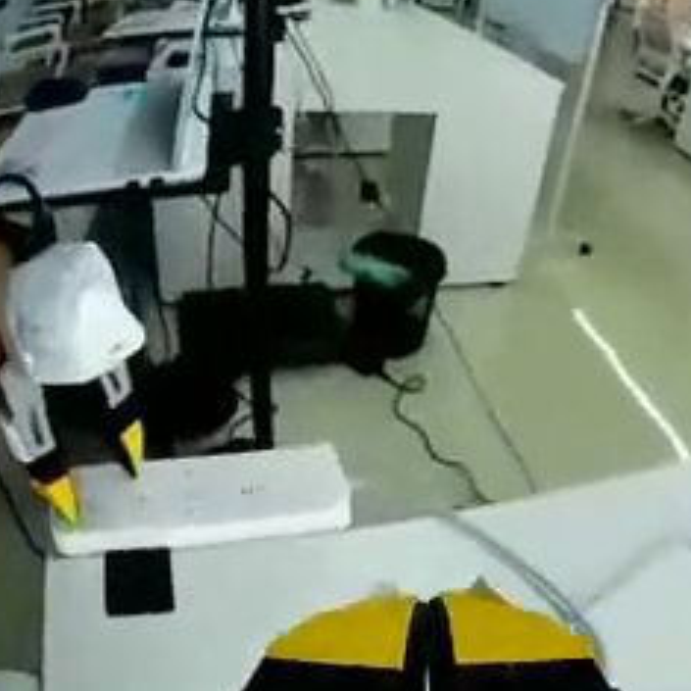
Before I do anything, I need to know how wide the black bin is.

It's about 22.9 cm across.

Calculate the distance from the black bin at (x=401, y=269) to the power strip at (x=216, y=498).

Close to 122.7 cm.

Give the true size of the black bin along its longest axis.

I'd say 35.3 cm.

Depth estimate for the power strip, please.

The depth is 41.9 cm.

